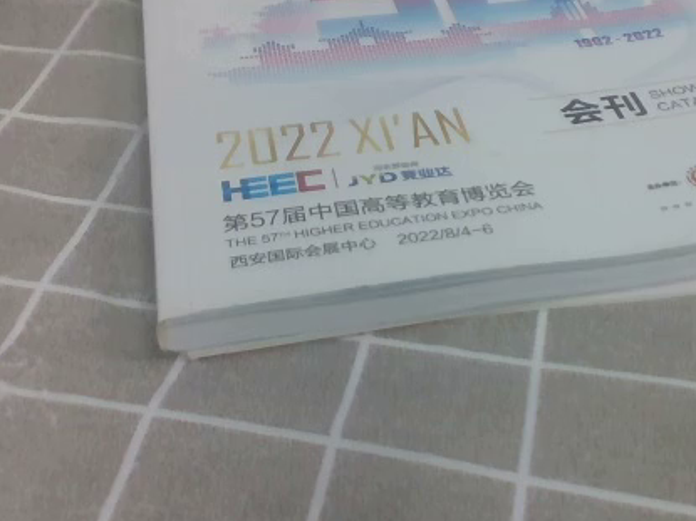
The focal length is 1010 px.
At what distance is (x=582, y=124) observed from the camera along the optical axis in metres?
0.32

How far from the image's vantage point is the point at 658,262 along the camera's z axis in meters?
0.28

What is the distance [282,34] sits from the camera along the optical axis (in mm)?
368

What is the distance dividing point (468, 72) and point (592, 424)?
140 mm

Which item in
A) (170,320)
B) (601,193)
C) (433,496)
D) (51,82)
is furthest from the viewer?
(51,82)

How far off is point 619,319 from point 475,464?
66 mm

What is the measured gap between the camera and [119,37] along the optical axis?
15.70 inches

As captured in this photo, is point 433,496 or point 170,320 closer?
point 433,496

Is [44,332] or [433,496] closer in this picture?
[433,496]

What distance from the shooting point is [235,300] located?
0.893 feet

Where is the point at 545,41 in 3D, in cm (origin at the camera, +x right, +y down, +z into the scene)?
(7.1, -7.9, 35.9)

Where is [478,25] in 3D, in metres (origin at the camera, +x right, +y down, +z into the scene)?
(0.048, -0.086, 0.368)

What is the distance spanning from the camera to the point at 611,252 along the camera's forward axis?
0.28 metres

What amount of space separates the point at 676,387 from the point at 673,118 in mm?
99

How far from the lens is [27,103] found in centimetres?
36.8

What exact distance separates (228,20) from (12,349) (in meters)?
0.15

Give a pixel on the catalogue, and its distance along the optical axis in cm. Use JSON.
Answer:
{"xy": [433, 82], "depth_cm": 34.3}

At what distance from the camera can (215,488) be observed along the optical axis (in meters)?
0.25
